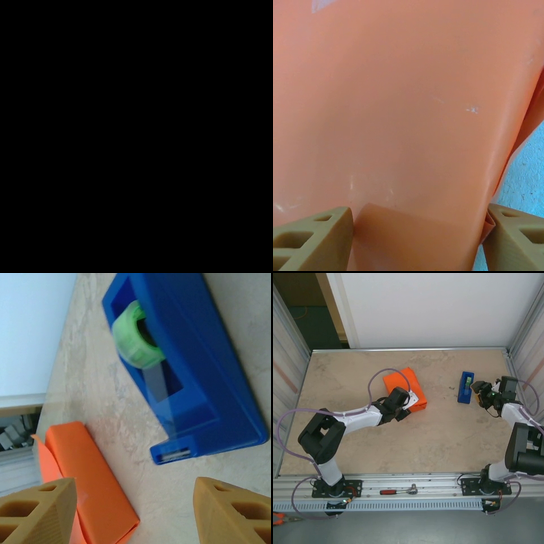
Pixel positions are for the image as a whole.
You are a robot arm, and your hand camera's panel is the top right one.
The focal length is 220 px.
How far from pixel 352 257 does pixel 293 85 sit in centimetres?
9.1

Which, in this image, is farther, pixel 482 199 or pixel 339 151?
pixel 339 151

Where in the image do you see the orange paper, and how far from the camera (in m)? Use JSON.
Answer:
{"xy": [403, 101], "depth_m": 0.090}

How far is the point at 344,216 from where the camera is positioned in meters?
0.083

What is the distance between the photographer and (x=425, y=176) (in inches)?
3.19

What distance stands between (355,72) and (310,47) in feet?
0.119

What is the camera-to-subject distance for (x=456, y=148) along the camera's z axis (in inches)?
3.07

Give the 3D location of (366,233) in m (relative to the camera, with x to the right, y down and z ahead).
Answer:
(-0.017, 0.039, 0.088)

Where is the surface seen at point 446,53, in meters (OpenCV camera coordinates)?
(0.015, -0.031, 0.084)

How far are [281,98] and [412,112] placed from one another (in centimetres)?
8.1

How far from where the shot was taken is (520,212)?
0.080 m

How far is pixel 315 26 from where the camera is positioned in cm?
11.8

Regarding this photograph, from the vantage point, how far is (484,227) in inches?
3.20

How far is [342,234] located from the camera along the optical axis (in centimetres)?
8.1

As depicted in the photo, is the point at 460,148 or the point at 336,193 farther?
the point at 336,193

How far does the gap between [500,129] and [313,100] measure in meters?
0.090

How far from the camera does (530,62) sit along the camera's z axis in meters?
0.072
